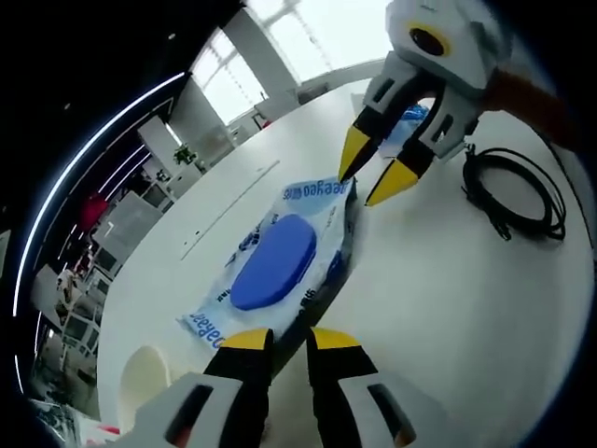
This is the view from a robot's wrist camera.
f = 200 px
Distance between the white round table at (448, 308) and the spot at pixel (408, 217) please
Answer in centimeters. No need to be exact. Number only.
9
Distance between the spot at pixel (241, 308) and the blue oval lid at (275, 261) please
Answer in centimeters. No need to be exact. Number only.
5
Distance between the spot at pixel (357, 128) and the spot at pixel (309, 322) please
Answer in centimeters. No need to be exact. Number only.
16
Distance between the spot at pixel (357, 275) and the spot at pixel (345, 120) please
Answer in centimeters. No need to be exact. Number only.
44
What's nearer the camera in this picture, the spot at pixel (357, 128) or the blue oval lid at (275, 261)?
spot at pixel (357, 128)
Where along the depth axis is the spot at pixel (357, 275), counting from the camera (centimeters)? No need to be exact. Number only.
15
